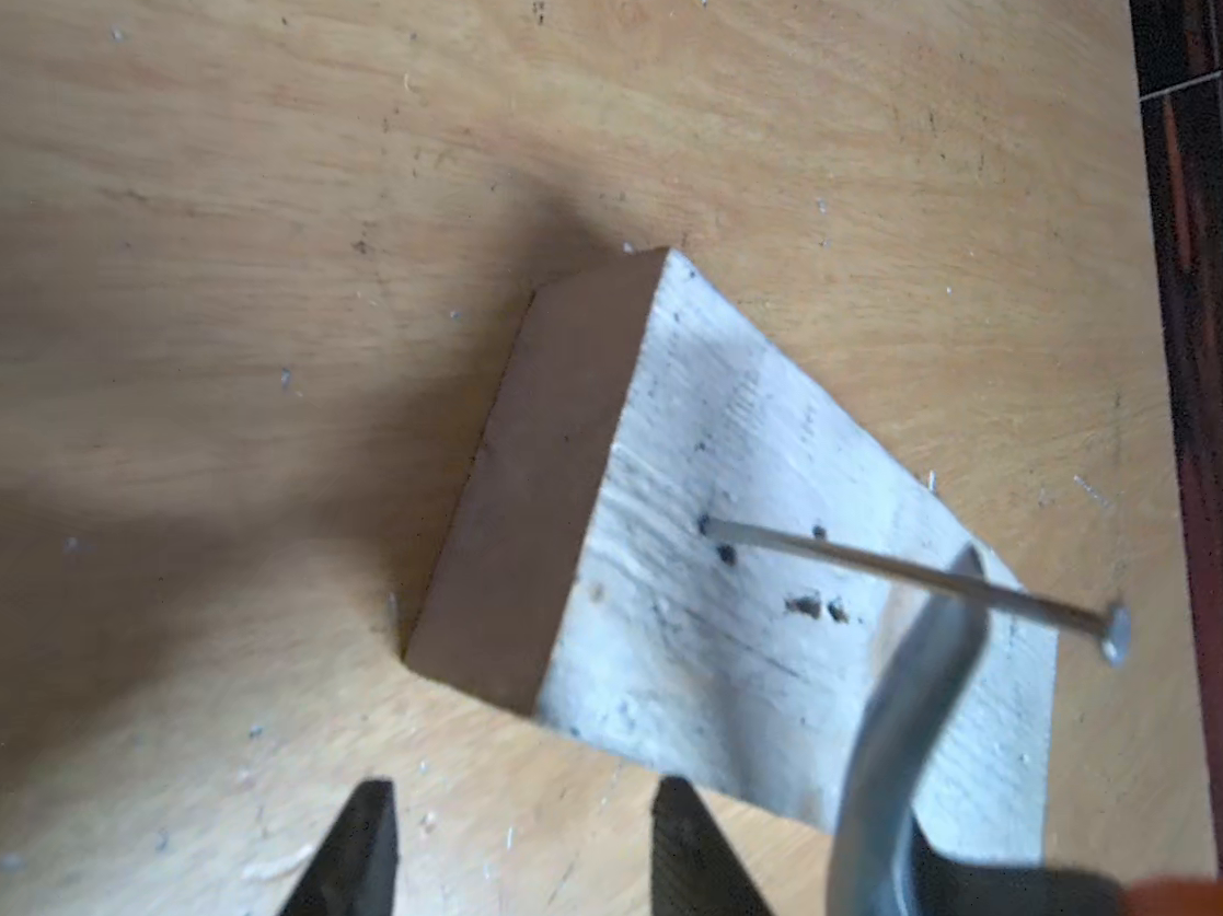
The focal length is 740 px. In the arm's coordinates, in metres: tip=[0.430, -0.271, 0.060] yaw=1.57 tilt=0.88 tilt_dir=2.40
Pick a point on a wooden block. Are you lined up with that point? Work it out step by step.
Wooden block: at (661, 650)
Going straight down, the gripper lands at: (352, 732)
Offset right in the image ≈ 0.035 m
Offset up in the image ≈ 0.014 m
Image right, in the arm's axes = (cos(yaw), sin(yaw)) = (cos(1.57), sin(1.57)) = (0.001, 1.000)
Image up, in the arm's axes = (-sin(yaw), cos(yaw)) = (-1.000, 0.001)
Move = offset right · image right + offset up · image up = 0.035 · (0.001, 1.000) + 0.014 · (-1.000, 0.001) = (-0.014, 0.035) m
New position = tip + move = (0.430, -0.271) + (-0.014, 0.035) = (0.416, -0.236) m
Distance to move = √((-0.014)² + 0.035²) = 0.038 m
Lined up (within 0.02 m)? 0.038 ≥ 0.02, so no
